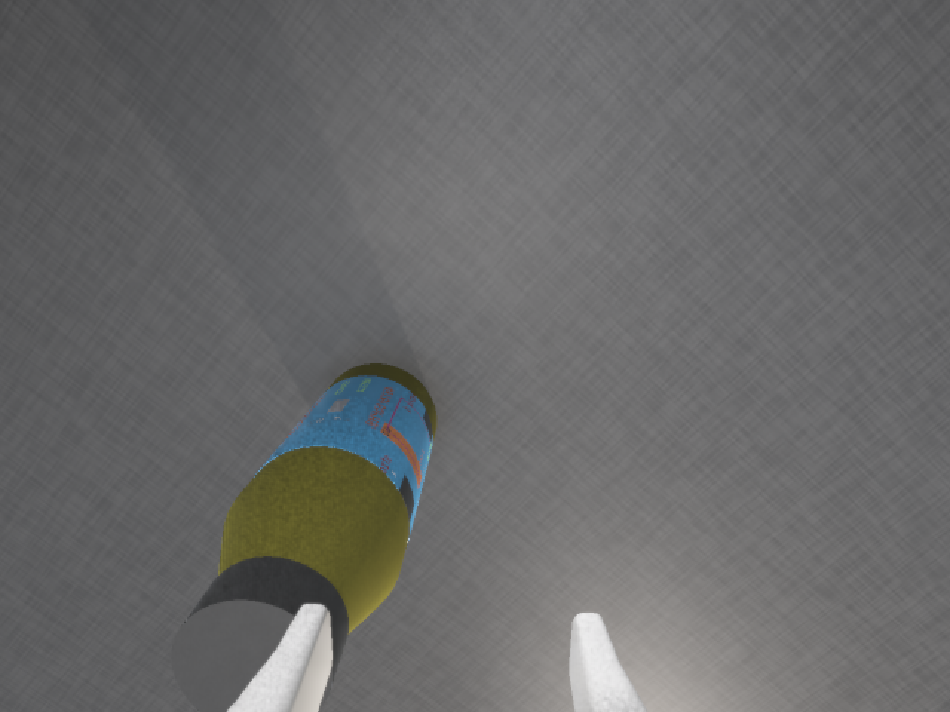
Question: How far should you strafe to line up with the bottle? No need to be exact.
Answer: 32mm to the left

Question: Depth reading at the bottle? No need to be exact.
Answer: About 128mm

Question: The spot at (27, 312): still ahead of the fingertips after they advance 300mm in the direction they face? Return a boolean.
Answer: False

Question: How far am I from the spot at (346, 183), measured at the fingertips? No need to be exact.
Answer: About 160mm

